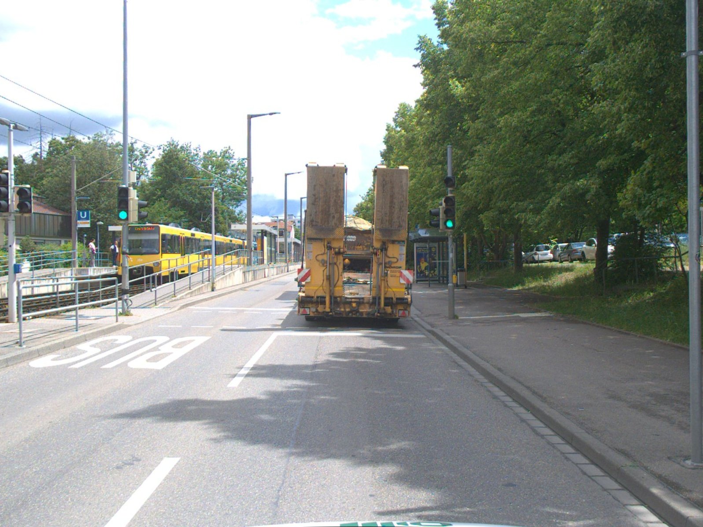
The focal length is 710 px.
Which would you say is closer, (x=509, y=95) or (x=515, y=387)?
(x=515, y=387)

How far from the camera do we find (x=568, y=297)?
21.0 m

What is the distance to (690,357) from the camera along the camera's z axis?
33.1ft

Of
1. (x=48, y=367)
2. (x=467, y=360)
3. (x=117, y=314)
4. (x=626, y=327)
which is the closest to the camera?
(x=48, y=367)

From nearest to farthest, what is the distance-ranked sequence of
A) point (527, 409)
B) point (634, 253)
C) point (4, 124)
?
point (527, 409), point (4, 124), point (634, 253)

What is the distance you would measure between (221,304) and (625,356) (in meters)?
15.0

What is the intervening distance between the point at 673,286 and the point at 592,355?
1066 cm

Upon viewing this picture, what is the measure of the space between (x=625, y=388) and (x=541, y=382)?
0.96 meters

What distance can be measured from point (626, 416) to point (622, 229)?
58.5ft

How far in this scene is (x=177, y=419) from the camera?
6.73 m

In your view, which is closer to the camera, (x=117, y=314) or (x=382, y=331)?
(x=382, y=331)

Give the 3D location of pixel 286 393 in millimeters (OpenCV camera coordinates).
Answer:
(-748, 1418, 8135)

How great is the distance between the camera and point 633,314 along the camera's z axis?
14.7 m

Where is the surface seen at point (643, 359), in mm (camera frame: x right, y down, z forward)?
(4064, 1279, 9818)

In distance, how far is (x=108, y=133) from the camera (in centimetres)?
7797

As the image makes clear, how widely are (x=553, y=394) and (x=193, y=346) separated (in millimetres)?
6576

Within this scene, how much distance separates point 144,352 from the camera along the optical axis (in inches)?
445

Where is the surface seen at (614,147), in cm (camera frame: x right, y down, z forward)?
(610, -256, 1641)

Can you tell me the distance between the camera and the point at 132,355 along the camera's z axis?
11.1 m

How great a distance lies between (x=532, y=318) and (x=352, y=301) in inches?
177

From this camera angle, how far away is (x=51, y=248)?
154 ft

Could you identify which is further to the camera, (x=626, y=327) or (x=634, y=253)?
(x=634, y=253)

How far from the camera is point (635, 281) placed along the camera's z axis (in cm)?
2321
